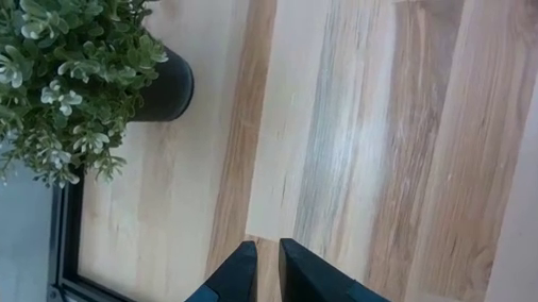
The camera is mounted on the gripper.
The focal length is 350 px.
The side-to-side move that centers the gripper on the plant is one hundred nine millimetres left.
Pointing the TCP at the plant means moving it in the image up.
For the fingertips to be even with the plant, the arm must advance eighty-one millimetres.
